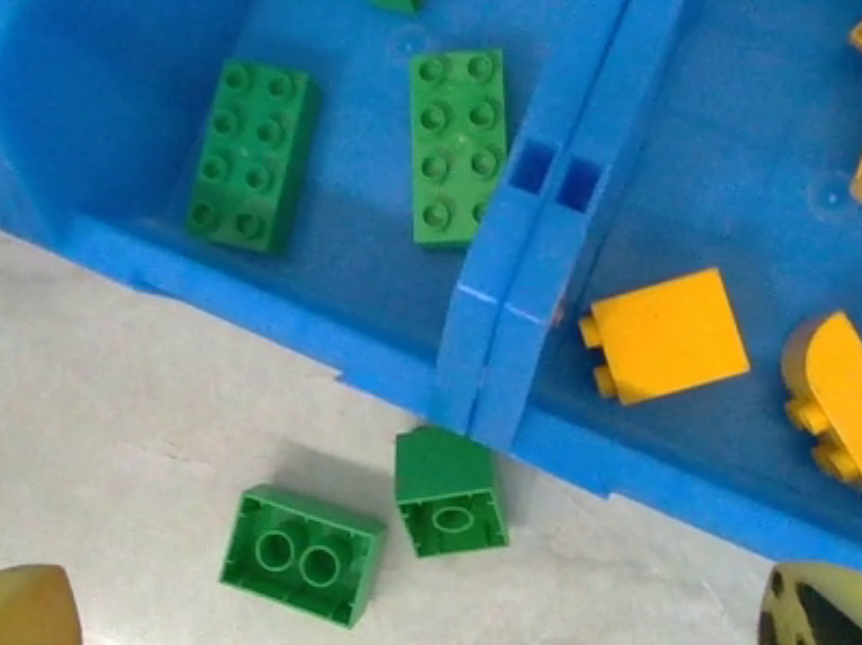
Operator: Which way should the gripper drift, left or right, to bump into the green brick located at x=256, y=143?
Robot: left
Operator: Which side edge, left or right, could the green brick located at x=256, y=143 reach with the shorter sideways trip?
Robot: left
